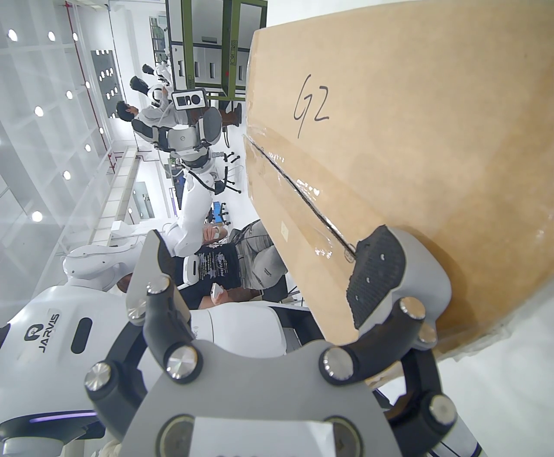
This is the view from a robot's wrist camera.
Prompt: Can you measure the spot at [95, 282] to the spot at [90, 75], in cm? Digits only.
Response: 690.0

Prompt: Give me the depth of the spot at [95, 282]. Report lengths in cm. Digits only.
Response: 50.9

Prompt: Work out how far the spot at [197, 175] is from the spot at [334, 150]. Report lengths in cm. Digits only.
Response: 40.5

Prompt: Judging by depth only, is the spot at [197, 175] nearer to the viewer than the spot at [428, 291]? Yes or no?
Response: no

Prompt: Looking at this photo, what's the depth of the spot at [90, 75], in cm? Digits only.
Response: 470.3

